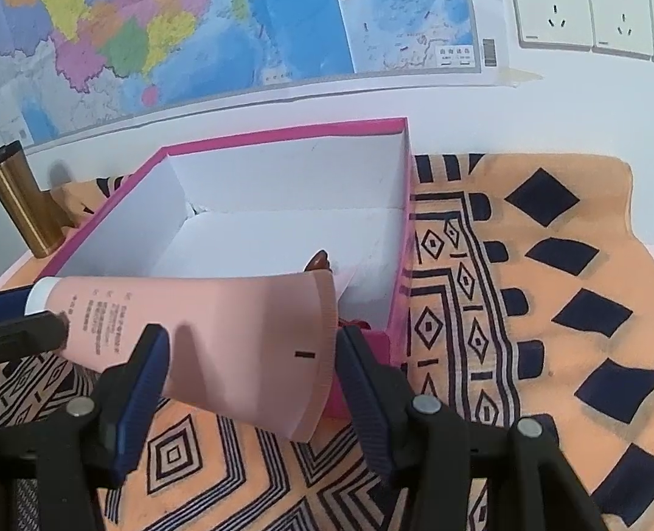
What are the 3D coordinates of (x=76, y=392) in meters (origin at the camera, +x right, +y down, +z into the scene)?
(-0.225, 0.125, 0.278)

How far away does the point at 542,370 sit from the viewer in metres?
0.234

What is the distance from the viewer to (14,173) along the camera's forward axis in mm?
401

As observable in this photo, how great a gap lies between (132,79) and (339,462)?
49.8 centimetres

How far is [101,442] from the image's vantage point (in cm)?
6.1

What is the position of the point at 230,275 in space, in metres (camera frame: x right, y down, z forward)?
(-0.097, 0.010, 0.370)

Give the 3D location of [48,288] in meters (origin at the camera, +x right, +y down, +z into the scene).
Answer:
(-0.142, 0.015, 0.154)

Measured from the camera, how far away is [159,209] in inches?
16.00

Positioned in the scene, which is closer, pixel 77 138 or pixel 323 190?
pixel 323 190

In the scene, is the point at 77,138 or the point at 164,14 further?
the point at 77,138

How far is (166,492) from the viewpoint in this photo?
0.680 ft

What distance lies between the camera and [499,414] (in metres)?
0.218

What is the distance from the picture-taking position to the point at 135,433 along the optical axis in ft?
0.232

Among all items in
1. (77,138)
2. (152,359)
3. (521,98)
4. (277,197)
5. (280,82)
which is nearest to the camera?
(152,359)

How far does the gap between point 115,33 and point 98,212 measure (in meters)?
0.261

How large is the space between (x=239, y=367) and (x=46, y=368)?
0.324m

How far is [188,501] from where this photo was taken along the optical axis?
0.664 ft

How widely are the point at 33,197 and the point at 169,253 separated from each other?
28.3 centimetres

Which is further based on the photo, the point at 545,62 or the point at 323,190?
the point at 323,190

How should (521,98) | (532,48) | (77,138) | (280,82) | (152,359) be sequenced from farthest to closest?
(77,138), (280,82), (521,98), (532,48), (152,359)

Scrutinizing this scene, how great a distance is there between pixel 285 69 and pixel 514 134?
0.255m

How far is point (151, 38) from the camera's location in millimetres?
360

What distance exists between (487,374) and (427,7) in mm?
316
